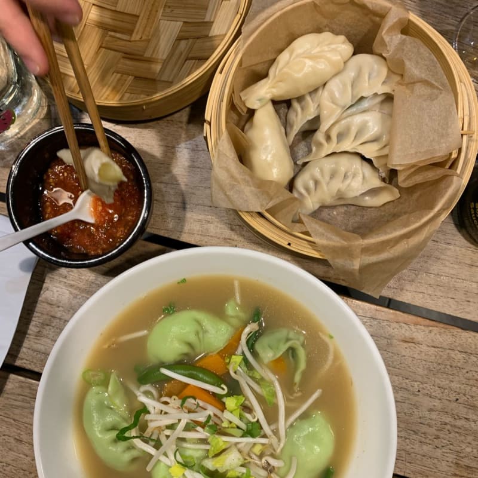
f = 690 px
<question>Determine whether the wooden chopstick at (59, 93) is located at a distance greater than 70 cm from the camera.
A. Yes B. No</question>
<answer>B. No</answer>
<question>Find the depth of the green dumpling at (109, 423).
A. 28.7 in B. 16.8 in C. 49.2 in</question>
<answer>B. 16.8 in</answer>
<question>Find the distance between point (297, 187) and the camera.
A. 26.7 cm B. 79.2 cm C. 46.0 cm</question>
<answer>C. 46.0 cm</answer>
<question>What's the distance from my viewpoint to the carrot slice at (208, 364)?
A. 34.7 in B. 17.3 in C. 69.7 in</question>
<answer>B. 17.3 in</answer>
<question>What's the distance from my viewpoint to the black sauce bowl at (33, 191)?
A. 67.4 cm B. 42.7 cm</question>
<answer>B. 42.7 cm</answer>
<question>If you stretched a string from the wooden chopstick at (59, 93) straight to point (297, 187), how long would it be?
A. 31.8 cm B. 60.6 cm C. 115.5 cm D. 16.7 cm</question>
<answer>D. 16.7 cm</answer>
